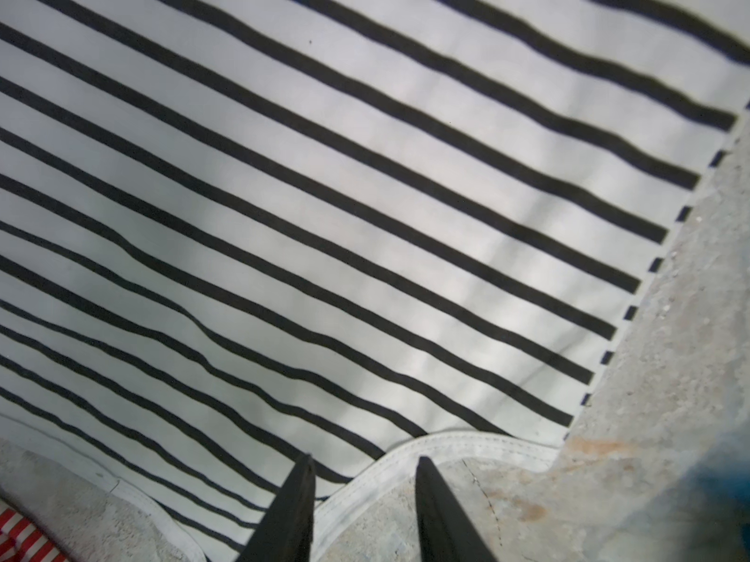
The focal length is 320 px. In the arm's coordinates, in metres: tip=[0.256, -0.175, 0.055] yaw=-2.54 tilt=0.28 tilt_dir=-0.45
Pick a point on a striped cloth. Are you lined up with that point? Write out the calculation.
Striped cloth: at (286, 229)
Where the gripper would land: (376, 382)
Gap right in the image ≈ -0.038 m
Gap up in the image ≈ 0.063 m
Image right, in the arm's axes = (cos(yaw), sin(yaw)) = (cos(-2.54), sin(-2.54)) = (-0.824, -0.566)
Image up, in the arm's axes = (-sin(yaw), cos(yaw)) = (0.566, -0.824)
Move = gap right × image right + gap up × image up = -0.038 × (-0.824, -0.566) + 0.063 × (0.566, -0.824) = (0.067, -0.030) m
New position = tip + move = (0.256, -0.175) + (0.067, -0.030) = (0.323, -0.205) m
Length of the move = √(0.067² + (-0.030)²) = 0.073 m
Lined up (within 0.02 m)? 0.073 ≥ 0.02, so no
